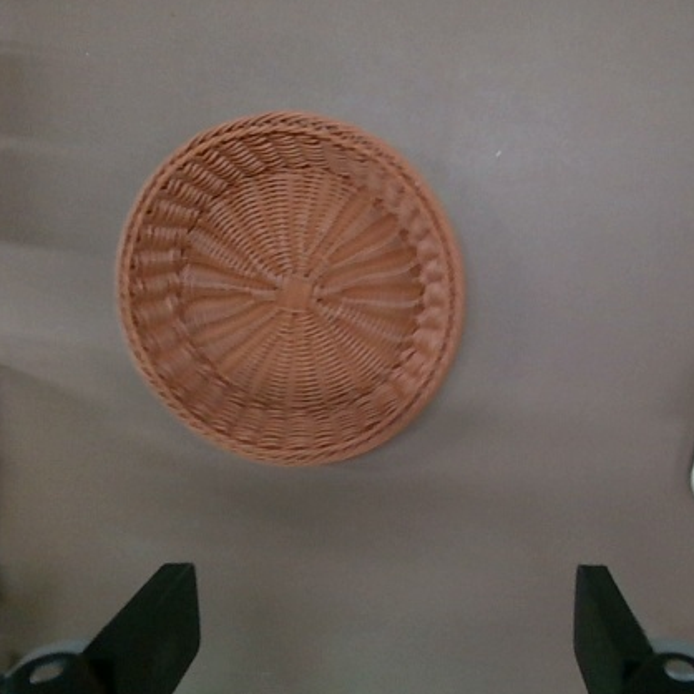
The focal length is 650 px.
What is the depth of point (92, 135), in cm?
56.7
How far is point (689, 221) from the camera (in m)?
0.576
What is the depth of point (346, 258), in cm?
56.9
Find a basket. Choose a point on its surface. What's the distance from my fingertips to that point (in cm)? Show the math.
Where the fingertips would meet: at (391, 575), depth ≈ 16.3 cm
Basket: at (293, 281), depth ≈ 57.4 cm
Ahead = object depth - fingertip depth = 57.4 - 16.3 = 41.1 cm
Right of the fingertips ≈ -11.8 cm
Down from the fingertips ≈ -13.0 cm
Distance = √(ahead² + right² + down²) = √(41.1² + (-11.8)² + (-13.0)²) = 44.7 cm
